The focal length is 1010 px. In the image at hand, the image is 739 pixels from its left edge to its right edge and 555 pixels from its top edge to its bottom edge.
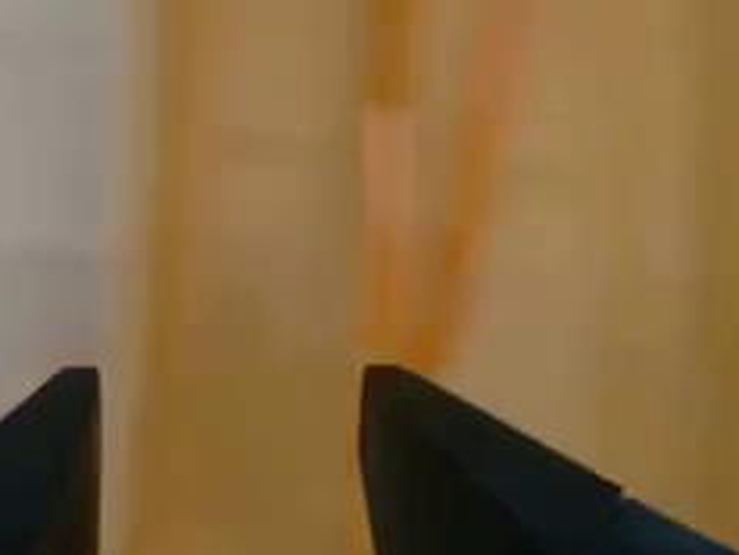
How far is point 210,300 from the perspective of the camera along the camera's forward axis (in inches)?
9.03

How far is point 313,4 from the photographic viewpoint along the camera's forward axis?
0.23 m

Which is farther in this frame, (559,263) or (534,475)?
(559,263)

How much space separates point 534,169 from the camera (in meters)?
0.24

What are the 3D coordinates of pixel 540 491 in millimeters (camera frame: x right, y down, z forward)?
(12, 16, 82)

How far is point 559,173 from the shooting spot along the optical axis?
0.791 ft

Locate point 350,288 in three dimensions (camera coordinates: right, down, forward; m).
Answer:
(-0.005, 0.002, 0.234)

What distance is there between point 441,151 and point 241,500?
0.09 m

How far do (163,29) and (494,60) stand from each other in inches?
3.00

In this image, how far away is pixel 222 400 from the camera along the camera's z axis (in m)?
0.23

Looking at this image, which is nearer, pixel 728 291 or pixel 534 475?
pixel 534 475

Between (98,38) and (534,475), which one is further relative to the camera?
(98,38)

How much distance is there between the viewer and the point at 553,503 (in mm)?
79

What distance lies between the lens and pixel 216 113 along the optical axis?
0.23 metres

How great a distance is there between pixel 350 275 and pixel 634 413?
0.07 metres

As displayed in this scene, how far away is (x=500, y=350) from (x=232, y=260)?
63 millimetres

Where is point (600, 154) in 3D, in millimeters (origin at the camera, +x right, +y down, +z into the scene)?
(50, -28, 243)

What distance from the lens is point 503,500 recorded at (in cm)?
8.1

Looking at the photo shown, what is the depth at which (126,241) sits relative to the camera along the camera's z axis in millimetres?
229

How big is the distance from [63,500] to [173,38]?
0.17m

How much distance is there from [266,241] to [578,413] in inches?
3.08
